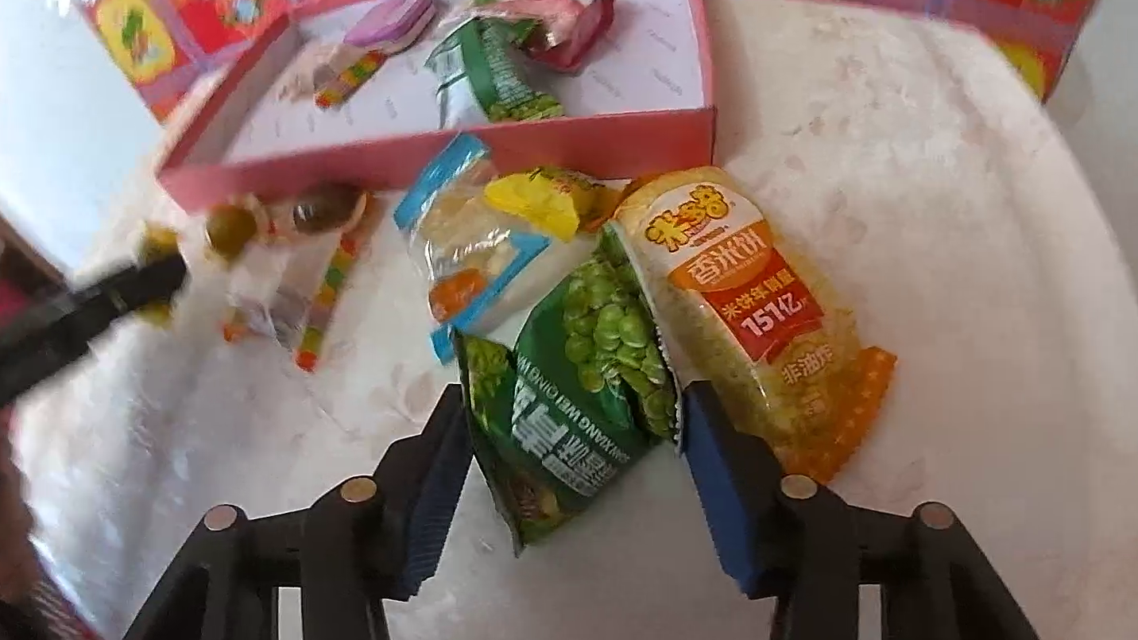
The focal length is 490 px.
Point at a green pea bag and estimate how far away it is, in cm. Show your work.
Position in the image: (564, 408)
Edge pixels: (475, 455), (654, 325)
Apparent size = √((654 - 475)² + (455 - 325)²) = 221 px
Actual size ≈ 5.0 cm
Distance from the camera = focal length · actual size / apparent size = 490 · 5.0 / 221 = 11.1 cm
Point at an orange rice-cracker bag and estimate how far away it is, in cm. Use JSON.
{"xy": [763, 325], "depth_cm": 11.3}
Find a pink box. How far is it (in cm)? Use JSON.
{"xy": [644, 64], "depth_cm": 20.7}
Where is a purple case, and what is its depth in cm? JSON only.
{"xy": [396, 17], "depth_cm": 24.5}
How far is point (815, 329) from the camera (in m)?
0.111
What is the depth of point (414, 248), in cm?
16.6
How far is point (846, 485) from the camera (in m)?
0.105
